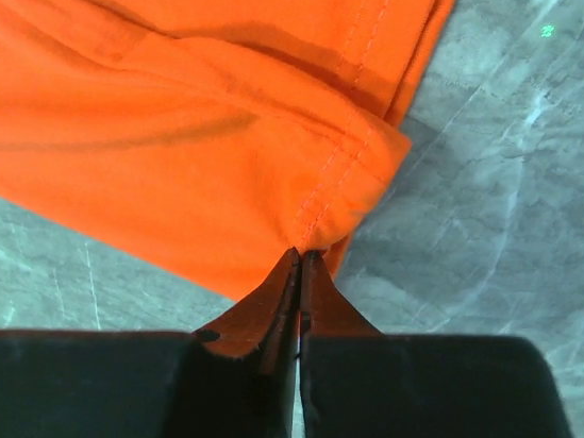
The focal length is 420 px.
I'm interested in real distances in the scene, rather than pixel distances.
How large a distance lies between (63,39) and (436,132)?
0.394 ft

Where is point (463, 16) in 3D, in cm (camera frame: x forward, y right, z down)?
(10.3, 4.4, -5.2)

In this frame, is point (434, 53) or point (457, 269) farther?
point (457, 269)

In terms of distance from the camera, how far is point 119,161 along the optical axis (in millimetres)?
160

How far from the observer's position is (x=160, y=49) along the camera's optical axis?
12.6 cm

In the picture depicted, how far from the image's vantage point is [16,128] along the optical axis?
16.5 centimetres

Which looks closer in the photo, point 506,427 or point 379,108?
point 506,427

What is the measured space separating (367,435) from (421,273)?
0.415ft

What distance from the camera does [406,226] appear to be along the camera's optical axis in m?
0.141

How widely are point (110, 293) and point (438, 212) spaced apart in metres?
0.167

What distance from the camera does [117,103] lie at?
5.76 inches

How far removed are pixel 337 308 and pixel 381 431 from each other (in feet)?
0.204

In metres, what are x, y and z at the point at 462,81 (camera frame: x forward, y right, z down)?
(0.111, 0.047, -0.038)

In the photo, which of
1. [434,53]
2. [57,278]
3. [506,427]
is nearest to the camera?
[506,427]

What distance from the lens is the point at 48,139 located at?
6.41 inches

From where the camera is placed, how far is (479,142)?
0.387 feet

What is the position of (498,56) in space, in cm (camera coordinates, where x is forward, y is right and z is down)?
(10.5, 5.4, -4.3)

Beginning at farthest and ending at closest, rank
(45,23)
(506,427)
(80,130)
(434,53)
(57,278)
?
(57,278) > (80,130) > (45,23) > (434,53) > (506,427)

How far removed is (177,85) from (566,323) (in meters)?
0.153

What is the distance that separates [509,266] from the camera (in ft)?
0.447

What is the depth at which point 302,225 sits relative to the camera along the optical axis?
0.466 ft

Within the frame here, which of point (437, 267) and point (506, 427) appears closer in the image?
point (506, 427)

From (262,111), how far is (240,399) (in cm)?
9.0
